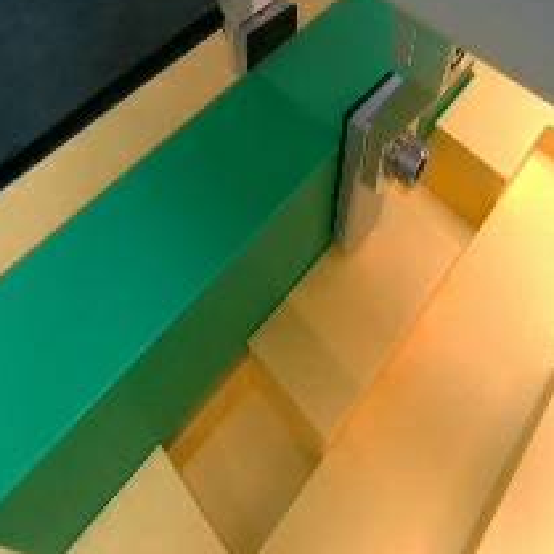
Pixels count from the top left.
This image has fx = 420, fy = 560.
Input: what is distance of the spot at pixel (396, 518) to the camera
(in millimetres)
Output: ~116 mm
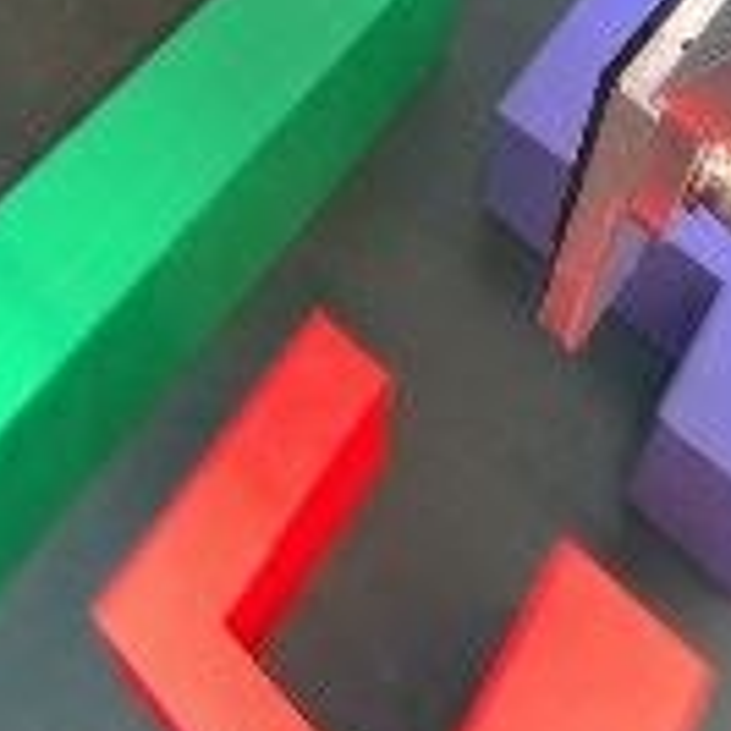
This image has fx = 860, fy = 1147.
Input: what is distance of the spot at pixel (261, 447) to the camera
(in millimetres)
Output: ~178 mm
